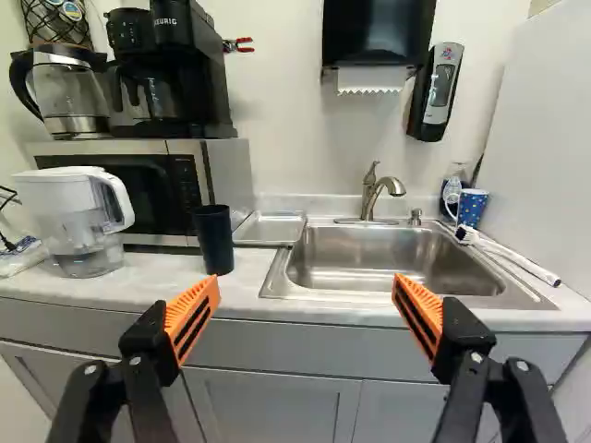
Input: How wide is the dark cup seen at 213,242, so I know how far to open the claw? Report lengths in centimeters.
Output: My estimate is 7.7 cm.
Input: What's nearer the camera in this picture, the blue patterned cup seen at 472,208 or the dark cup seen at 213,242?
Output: It looks like the dark cup is nearer.
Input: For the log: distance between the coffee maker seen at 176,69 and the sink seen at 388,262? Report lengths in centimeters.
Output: I'd say 94.7 cm.
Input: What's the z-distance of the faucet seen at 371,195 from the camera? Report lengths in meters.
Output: 0.822 m, roughly.
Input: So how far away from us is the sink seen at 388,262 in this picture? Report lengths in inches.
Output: Somewhere near 35.0 in.
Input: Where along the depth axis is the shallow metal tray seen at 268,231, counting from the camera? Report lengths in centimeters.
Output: Roughly 81.1 cm from the viewpoint.
